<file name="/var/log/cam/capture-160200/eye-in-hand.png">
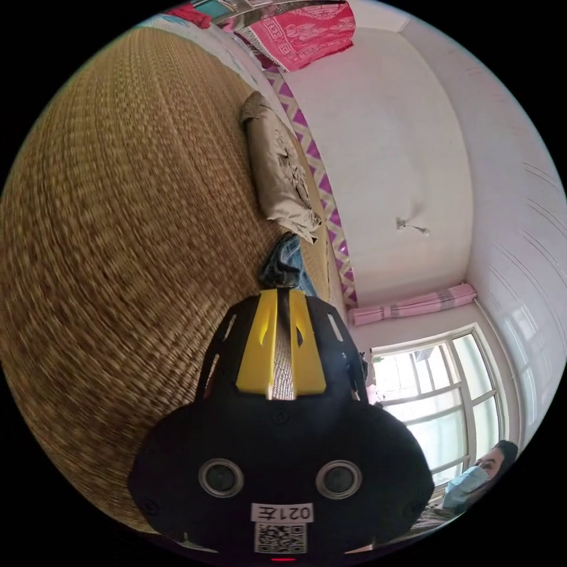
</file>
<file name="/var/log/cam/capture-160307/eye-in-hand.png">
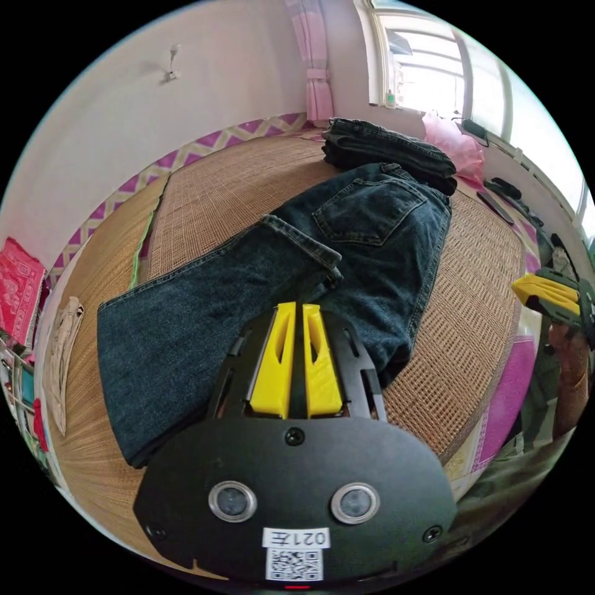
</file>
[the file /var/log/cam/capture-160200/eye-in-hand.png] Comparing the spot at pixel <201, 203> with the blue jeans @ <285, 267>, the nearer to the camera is the spot at pixel <201, 203>.
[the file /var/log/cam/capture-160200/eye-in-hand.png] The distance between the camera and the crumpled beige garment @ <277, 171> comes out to 28.8 cm.
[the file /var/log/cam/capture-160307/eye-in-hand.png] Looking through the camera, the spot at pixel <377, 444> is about 4.3 cm away.
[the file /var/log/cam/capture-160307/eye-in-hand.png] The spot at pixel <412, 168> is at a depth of 39.1 cm.
